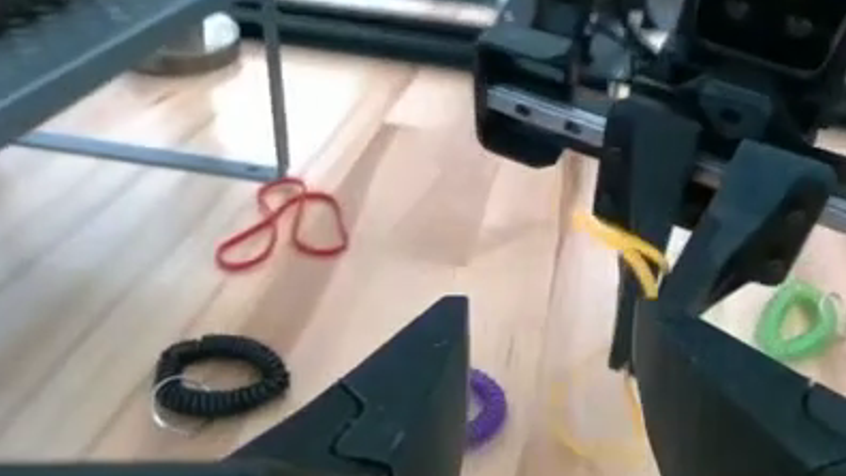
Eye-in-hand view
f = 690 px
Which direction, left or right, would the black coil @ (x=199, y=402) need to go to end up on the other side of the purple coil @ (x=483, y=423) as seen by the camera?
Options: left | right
right
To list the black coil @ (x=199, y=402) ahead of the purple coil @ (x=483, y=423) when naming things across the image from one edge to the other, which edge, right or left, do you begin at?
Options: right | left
left
